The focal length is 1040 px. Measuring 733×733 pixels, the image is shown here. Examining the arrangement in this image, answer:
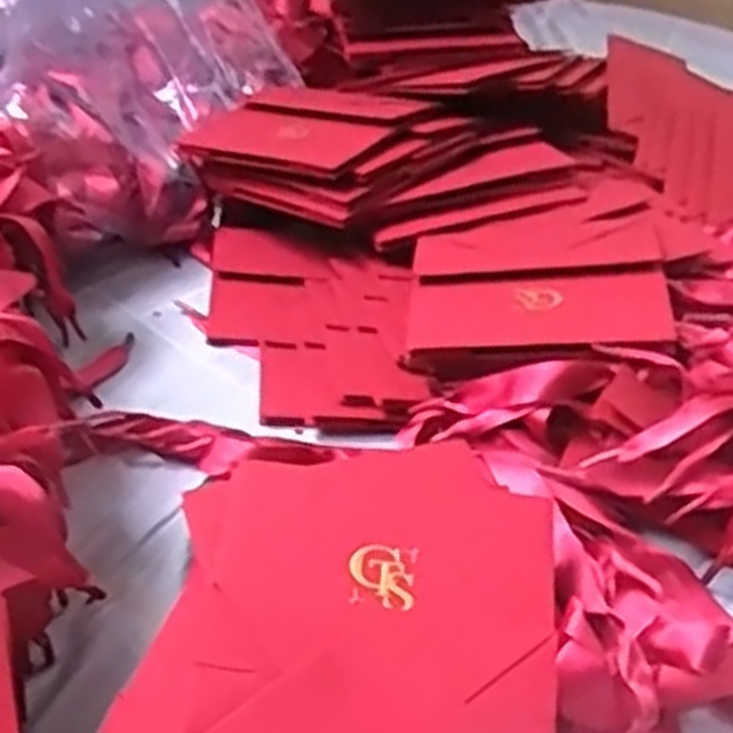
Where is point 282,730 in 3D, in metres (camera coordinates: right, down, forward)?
(-0.031, 0.135, 0.372)

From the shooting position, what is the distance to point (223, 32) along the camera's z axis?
2.854 feet

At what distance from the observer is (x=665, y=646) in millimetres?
433

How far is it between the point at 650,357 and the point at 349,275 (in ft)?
0.71

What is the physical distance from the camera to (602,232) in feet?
2.17

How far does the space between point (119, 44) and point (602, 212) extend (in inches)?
15.84

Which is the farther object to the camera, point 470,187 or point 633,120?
point 633,120

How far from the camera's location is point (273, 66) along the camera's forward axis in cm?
88.6

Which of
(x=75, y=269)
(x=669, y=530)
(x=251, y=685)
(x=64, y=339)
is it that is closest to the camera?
(x=251, y=685)

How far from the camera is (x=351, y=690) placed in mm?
385

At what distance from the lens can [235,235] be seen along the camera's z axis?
747 mm

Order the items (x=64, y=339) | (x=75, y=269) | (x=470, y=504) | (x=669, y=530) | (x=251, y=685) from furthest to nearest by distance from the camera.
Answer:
(x=75, y=269), (x=64, y=339), (x=669, y=530), (x=470, y=504), (x=251, y=685)

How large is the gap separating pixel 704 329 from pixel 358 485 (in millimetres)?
218

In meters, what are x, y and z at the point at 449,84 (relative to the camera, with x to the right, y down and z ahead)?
(0.057, -0.199, 0.809)

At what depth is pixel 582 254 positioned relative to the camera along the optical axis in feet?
2.10

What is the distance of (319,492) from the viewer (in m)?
0.46

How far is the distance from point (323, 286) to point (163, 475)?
0.643 feet

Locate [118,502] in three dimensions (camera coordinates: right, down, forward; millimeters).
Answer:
(-131, 72, 538)

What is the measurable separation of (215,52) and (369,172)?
0.20 m

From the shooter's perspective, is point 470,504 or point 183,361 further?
point 183,361

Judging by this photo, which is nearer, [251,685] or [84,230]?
[251,685]

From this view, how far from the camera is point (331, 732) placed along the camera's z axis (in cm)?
37.4

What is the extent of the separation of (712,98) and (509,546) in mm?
533
